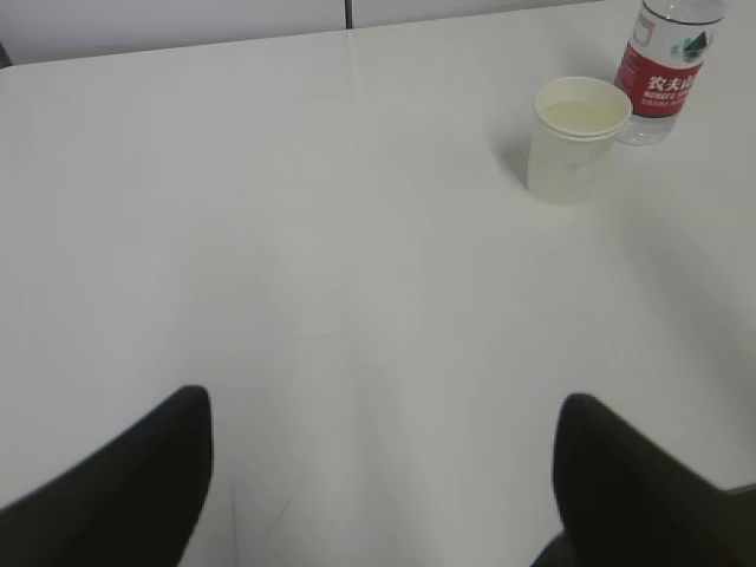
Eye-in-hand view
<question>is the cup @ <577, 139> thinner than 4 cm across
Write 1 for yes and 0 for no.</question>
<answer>0</answer>
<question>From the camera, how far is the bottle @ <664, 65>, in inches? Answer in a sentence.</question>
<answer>The camera sees the bottle @ <664, 65> at a depth of 17.8 in.</answer>
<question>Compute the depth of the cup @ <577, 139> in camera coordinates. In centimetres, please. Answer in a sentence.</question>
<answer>The z-distance from the camera to the cup @ <577, 139> is 41.2 cm.</answer>
